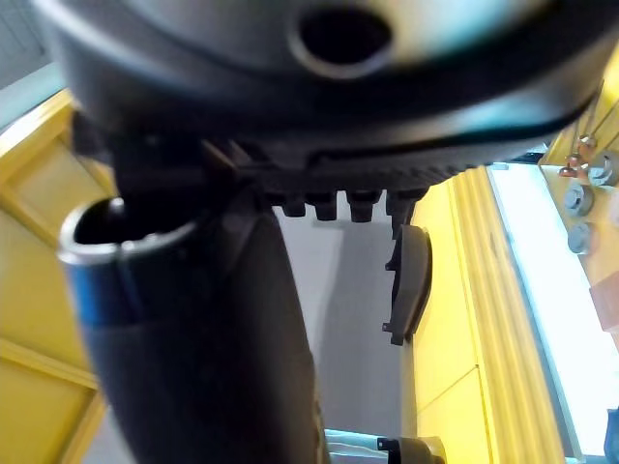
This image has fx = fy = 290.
Point column 253, row 334 is at a depth of 2.8 in.
The distance from the camera to point column 318, row 156 comes out to 2.4 in.
Point column 204, row 286 lies at a distance from point column 172, row 410 of about 1.2 in.
Point column 74, row 131 has a depth from the camera of 2.3 in.
A straight line from point column 74, row 131 to point column 253, row 334 would be 2.3 in long.
The image puts point column 515, row 36 at a depth of 1.9 in.
The camera sees point column 172, row 410 at a depth of 2.5 in.
In camera coordinates, point column 204, row 286 has a depth of 2.4 in.
